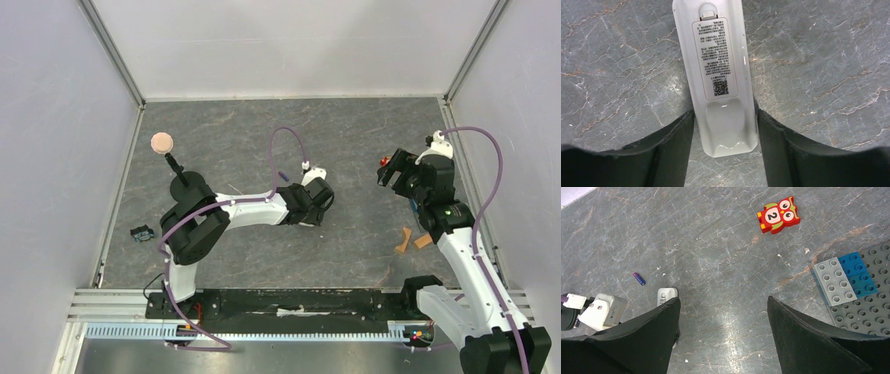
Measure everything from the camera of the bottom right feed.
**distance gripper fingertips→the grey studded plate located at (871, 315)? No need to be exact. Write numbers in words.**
Two hundred forty millimetres.

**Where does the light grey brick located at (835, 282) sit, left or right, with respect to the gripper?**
Right.

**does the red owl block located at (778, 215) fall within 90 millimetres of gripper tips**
No.

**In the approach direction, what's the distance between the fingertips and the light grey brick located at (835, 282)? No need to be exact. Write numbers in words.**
Sixty-four millimetres.

